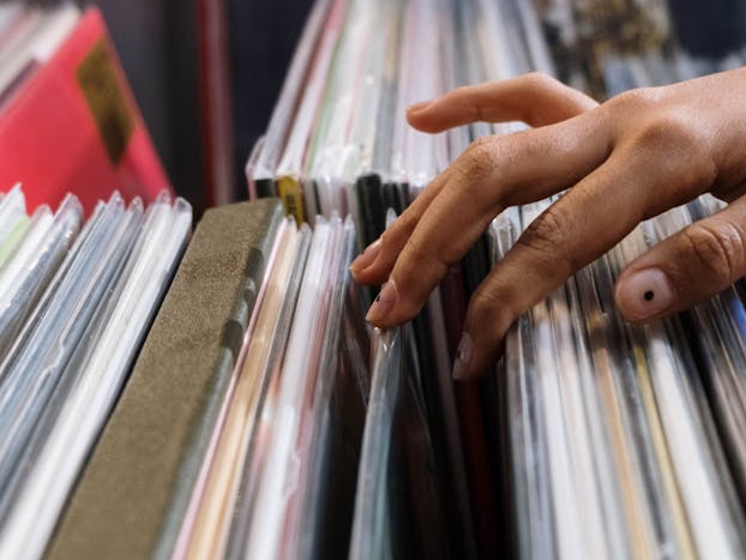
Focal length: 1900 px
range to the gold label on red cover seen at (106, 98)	949 millimeters
